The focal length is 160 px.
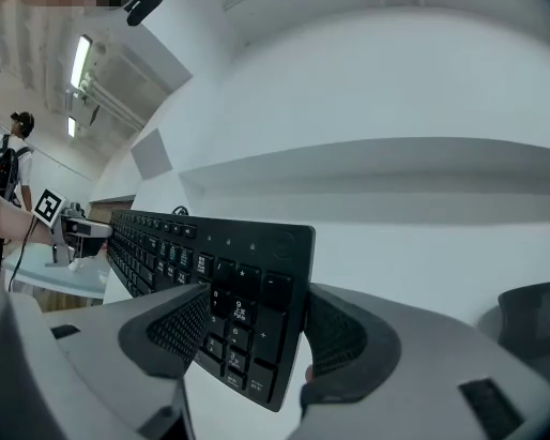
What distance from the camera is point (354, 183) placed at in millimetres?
477

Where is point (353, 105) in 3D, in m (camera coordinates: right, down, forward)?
(0.229, -0.313, 0.369)

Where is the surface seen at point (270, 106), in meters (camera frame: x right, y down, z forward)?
(-0.010, -0.422, 0.518)

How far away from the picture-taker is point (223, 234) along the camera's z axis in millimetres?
105

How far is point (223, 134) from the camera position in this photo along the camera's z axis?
1.910 feet

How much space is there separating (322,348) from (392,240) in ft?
1.362

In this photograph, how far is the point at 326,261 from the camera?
442 mm

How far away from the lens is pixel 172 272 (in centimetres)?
11.8

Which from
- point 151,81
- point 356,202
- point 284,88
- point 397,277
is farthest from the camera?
point 151,81

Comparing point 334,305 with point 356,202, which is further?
point 356,202

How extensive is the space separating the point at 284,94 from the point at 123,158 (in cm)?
273.8

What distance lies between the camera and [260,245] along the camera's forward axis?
0.099m

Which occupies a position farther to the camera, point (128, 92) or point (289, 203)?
point (128, 92)

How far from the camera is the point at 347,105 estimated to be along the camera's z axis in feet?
1.240

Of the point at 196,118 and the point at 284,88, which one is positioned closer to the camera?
the point at 284,88

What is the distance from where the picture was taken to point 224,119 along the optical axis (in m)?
0.627

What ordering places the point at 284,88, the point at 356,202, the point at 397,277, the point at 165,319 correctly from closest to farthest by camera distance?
the point at 165,319, the point at 397,277, the point at 356,202, the point at 284,88

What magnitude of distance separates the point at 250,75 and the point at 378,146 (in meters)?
0.842

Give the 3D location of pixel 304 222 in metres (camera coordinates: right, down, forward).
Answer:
(0.093, 0.007, 0.507)

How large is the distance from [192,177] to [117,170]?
2.334 meters

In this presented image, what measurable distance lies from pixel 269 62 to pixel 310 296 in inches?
44.69

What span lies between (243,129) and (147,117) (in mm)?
3023

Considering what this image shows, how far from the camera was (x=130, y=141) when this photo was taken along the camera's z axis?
212.1 centimetres
